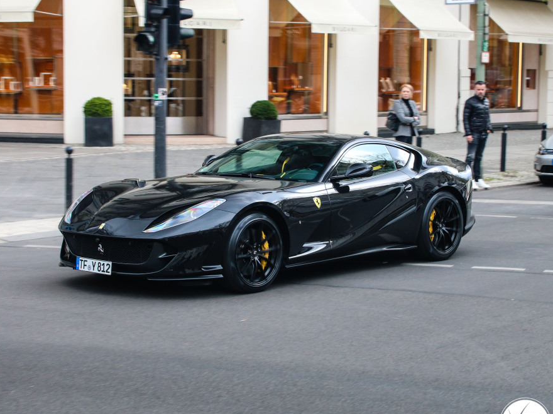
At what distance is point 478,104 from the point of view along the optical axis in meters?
16.1

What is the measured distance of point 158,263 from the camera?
715 cm

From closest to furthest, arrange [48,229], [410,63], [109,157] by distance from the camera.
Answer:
1. [48,229]
2. [109,157]
3. [410,63]

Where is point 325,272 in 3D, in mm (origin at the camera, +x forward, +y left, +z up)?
(8743, -460, -619)

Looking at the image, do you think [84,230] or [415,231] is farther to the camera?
[415,231]

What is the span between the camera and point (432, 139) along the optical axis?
982 inches

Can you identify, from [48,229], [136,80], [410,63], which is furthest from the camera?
[410,63]

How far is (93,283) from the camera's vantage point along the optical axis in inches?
313

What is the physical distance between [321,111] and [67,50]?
6988 millimetres

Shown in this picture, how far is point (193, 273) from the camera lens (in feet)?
23.8

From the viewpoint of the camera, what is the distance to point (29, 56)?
21852 millimetres

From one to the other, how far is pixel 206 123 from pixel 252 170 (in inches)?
597

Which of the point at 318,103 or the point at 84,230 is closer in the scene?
the point at 84,230

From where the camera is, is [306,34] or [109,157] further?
[306,34]

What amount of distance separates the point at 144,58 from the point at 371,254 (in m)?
14.4

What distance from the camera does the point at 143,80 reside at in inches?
886

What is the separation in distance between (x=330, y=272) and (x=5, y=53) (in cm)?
1543

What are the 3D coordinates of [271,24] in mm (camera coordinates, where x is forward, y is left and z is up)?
(23303, 119, 4627)

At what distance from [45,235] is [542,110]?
905 inches

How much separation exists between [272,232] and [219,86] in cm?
1551

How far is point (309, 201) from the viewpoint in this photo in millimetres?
8005

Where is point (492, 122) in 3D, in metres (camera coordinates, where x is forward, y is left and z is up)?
(28.88, -6.77, 2.65)

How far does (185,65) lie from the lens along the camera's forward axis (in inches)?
911
